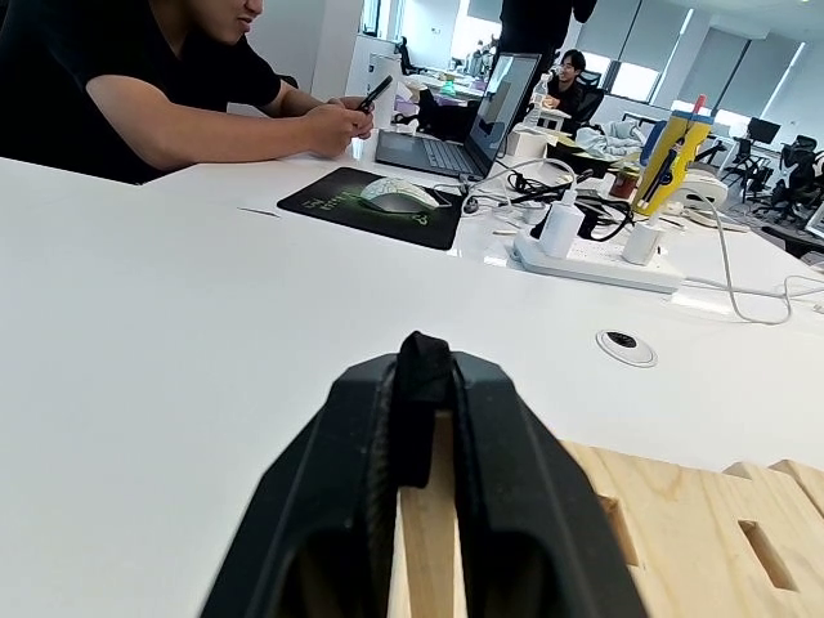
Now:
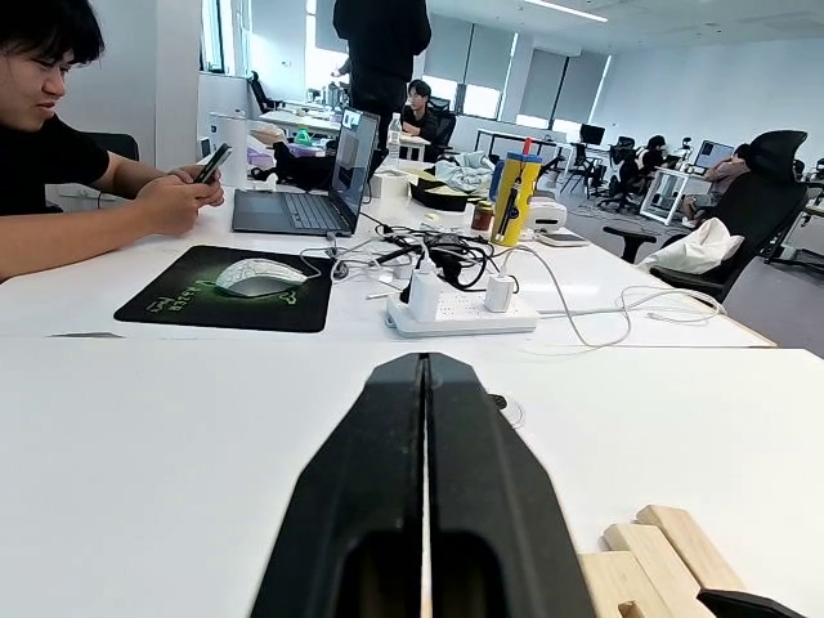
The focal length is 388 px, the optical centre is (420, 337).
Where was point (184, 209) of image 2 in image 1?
[342, 132]
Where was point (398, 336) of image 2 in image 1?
[522, 268]
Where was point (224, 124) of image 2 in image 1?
[382, 63]
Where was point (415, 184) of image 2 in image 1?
[553, 145]
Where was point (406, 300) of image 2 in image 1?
[537, 235]
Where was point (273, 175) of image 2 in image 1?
[415, 121]
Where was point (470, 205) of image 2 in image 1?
[610, 175]
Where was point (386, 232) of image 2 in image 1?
[518, 183]
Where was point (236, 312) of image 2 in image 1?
[373, 221]
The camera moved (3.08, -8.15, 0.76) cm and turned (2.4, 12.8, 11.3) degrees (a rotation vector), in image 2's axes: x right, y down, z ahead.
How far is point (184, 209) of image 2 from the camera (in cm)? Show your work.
In image 1: (342, 132)
Lens distortion: small
Without the rotation = (342, 132) rotated by (-2.4, -12.8, -11.3) degrees = (208, 165)
Shift in y = 165 - 209 = -44 px
Pixels from centre = 165 - 337 = -172 px
Depth = (focal length * move down - pixels from centre * move ahead) / shift = (388 * (-8.15) - (-172) * 0.76) / (-44) = (-3162.2 - (-130.72)) / (-44) = -3031.48 / (-44) = 68.9 cm
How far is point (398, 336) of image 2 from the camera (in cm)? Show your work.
In image 1: (522, 268)
Lens distortion: small
Without the rotation = (522, 268) rotated by (-2.4, -12.8, -11.3) degrees = (420, 277)
Shift in y = 277 - 336 = -59 px
Pixels from centre = 277 - 337 = -60 px
Depth = (focal length * move down - pixels from centre * move ahead) / shift = (388 * (-8.15) - (-60) * 0.76) / (-59) = (-3162.2 - (-45.6)) / (-59) = -3116.6 / (-59) = 52.8 cm
